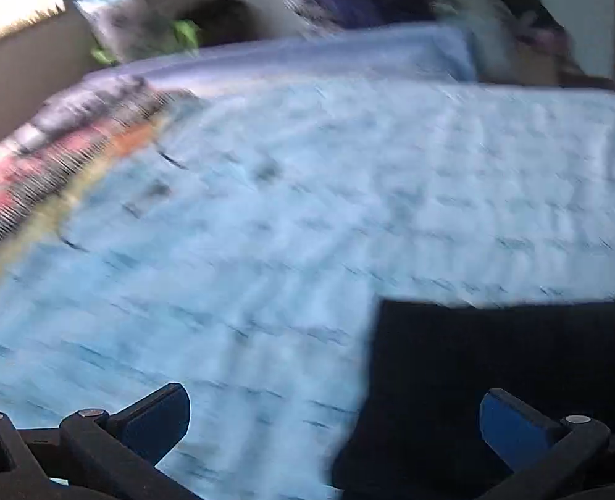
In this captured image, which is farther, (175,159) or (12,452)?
(175,159)

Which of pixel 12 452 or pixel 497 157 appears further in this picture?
pixel 497 157

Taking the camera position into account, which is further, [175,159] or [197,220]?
[175,159]

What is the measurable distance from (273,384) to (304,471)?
0.248 feet

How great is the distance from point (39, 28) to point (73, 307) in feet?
6.81

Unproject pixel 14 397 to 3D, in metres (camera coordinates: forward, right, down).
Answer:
(0.355, -0.281, 0.133)

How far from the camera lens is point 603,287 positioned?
13.06 inches

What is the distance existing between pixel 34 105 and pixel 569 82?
276.9cm

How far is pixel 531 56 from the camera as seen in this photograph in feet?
6.40

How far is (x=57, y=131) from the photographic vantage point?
1087 mm

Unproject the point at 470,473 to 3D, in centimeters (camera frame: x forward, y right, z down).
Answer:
(23.9, 9.6, 13.3)

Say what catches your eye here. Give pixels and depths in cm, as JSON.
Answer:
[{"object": "patterned blanket", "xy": [8, 200], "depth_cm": 85.0}, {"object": "bare bedspread", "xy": [286, 237], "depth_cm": 46.6}]

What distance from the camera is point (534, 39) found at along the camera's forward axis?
1.92 metres

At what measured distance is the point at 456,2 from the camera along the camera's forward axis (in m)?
1.90

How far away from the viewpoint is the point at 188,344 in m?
0.38

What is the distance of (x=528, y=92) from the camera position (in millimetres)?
709

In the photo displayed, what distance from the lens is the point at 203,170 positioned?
0.65 m

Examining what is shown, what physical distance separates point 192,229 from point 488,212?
0.33 meters
